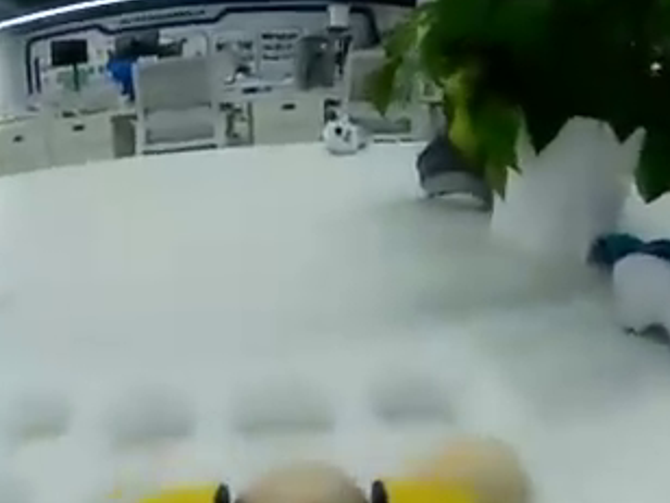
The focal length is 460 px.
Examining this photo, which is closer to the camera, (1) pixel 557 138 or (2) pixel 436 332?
(2) pixel 436 332

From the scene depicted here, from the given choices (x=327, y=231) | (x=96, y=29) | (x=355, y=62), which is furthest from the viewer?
(x=96, y=29)

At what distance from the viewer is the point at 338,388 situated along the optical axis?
0.705 ft

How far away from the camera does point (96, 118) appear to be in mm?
2078

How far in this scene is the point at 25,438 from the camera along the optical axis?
163mm

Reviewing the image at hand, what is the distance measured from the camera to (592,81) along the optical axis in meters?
0.249

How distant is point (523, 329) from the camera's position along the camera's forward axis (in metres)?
0.261

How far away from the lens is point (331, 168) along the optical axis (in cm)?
66.2

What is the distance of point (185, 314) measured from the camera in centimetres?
27.5

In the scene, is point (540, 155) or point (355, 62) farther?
point (355, 62)

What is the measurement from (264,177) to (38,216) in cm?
30.5

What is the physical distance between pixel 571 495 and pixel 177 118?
2.332 m

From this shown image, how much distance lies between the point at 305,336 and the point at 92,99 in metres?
2.580

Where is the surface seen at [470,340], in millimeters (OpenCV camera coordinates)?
(79, 51, 253)

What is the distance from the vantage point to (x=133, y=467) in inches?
6.27

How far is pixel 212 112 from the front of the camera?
2199mm

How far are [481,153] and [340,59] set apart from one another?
295.6cm

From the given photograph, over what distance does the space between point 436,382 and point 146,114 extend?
2270mm

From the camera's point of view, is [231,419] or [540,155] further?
[540,155]

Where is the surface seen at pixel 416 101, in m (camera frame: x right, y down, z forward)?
(0.458, -0.830, 2.409)

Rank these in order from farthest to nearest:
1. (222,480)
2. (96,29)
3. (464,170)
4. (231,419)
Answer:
(96,29), (464,170), (231,419), (222,480)

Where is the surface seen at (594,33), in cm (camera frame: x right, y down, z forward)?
(16.4, -13.6, 22.9)

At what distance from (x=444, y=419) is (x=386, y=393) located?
1.26 inches
